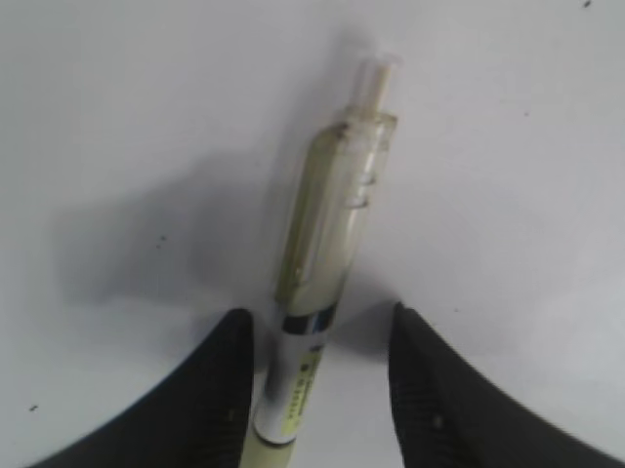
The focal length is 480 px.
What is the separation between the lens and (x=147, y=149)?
101mm

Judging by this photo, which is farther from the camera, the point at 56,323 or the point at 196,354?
the point at 56,323

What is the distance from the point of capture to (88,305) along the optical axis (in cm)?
11.4

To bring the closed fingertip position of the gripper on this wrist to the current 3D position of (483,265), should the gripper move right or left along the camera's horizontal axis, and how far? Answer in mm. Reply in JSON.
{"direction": "right", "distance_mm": 39}

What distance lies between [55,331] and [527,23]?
125 millimetres

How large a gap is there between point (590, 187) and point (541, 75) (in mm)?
29

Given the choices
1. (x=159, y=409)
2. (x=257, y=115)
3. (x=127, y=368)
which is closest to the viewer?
(x=159, y=409)

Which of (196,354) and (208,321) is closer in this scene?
(196,354)

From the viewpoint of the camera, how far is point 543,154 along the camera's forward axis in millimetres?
106

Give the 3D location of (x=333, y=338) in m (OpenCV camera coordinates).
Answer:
(0.005, 0.030, 0.121)

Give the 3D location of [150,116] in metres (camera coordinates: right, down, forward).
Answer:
(-0.033, -0.021, 0.098)

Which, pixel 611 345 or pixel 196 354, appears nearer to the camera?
pixel 196 354

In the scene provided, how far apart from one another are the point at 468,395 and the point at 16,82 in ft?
0.333

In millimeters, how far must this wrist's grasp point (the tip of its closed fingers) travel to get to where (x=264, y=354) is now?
15

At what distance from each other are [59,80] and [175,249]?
0.041 meters

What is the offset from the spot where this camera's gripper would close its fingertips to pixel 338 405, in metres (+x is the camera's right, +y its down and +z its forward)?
(0.005, 0.018, 0.008)

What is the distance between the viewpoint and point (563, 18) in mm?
96

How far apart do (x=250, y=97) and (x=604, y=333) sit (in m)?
0.107

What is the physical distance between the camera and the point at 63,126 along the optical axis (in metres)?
0.098

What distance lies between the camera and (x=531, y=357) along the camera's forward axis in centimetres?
12.6

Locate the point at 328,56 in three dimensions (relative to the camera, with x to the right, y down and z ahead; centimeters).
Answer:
(0.3, -3.2, 9.6)

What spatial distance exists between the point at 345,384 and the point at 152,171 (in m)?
0.072

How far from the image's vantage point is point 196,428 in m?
0.071

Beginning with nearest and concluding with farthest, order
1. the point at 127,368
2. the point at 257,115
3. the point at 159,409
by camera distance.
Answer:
1. the point at 159,409
2. the point at 257,115
3. the point at 127,368

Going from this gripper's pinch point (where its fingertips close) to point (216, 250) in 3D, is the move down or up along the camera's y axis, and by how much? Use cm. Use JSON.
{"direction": "up", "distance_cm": 2.4}

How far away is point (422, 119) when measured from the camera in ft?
0.333

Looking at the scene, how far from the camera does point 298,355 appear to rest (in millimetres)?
111
